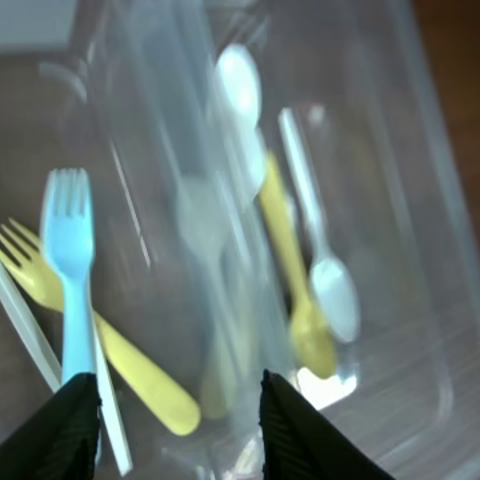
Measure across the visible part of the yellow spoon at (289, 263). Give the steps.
Physical span ≈ 14.0 cm
Opposite edges: (265, 174), (321, 377)
Apparent span = √((321 - 265)² + (377 - 174)²) = 211 px
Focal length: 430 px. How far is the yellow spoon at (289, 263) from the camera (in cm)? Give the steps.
Depth = focal length × physical span / apparent span = 430 × 14.0 / 211 = 28.5 cm
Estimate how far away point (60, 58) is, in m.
0.258
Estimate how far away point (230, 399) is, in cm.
27.6
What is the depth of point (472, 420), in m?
0.357
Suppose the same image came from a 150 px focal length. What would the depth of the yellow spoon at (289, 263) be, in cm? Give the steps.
Depth = focal length × physical span / apparent span = 150 × 14.0 / 211 = 10.0 cm
